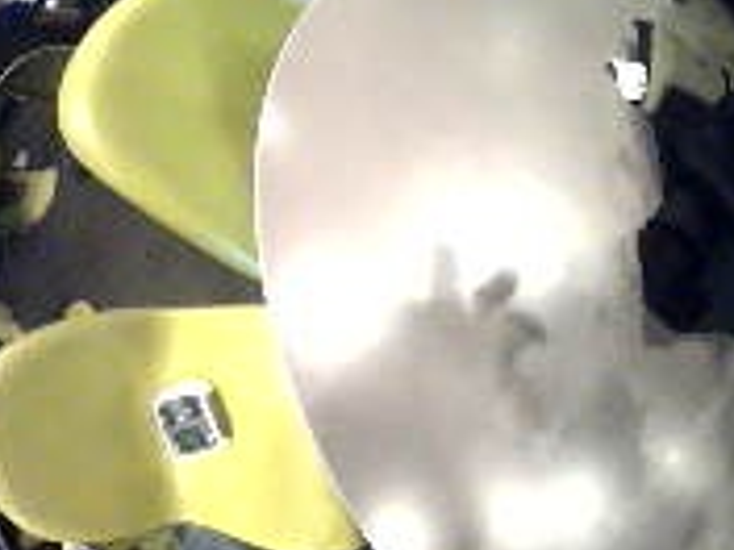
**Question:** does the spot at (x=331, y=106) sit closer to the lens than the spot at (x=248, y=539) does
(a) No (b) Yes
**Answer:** (b)

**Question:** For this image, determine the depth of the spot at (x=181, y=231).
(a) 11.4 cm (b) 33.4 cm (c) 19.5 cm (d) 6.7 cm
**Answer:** (b)

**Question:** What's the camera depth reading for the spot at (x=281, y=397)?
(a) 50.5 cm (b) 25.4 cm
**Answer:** (a)

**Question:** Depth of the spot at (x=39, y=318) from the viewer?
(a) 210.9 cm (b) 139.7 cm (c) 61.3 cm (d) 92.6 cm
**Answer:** (b)

